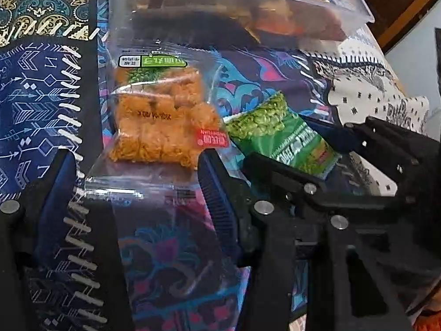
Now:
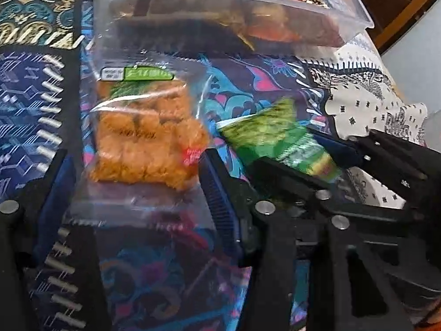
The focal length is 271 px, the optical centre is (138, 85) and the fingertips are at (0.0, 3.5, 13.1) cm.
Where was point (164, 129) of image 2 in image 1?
[178, 113]
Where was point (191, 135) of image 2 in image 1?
[204, 118]
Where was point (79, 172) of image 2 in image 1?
[96, 156]
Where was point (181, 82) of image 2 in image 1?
[193, 70]
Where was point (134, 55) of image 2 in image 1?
[148, 45]
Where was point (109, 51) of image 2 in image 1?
[125, 42]
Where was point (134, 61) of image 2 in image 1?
[149, 50]
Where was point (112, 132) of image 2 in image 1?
[131, 114]
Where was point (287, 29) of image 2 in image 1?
[292, 23]
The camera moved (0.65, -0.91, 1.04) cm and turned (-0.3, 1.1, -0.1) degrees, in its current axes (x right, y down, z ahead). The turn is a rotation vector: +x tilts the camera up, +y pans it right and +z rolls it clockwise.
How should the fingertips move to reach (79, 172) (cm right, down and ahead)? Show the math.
Same point in image 1: (96, 156)
Lens distortion: too large to triangulate
Depth ≈ 13.8 cm
Right of the camera ≈ -3.2 cm
Down from the camera ≈ 4.7 cm
Offset = (right, down, depth) - fingertips = (-3.2, 4.7, 13.8) - (0.0, 3.5, 13.1) = (-3.2, 1.2, 0.7) cm
If I closed now, would that point be between the fingertips? maybe
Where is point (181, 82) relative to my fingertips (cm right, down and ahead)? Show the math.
Same point in image 1: (193, 70)
Lens distortion: too large to triangulate
Depth ≈ 15.8 cm
Right of the camera = (x - centre x) × depth / focal length = (181 - 138) × 15.8 / 271 = 2.5 cm
Down from the camera = (y - centre y) × depth / focal length = (82 - 85) × 15.8 / 271 = -0.2 cm
Offset = (right, down, depth) - fingertips = (2.5, -0.2, 15.8) - (0.0, 3.5, 13.1) = (2.5, -3.7, 2.7) cm
If I closed now, would that point be between the fingertips? no
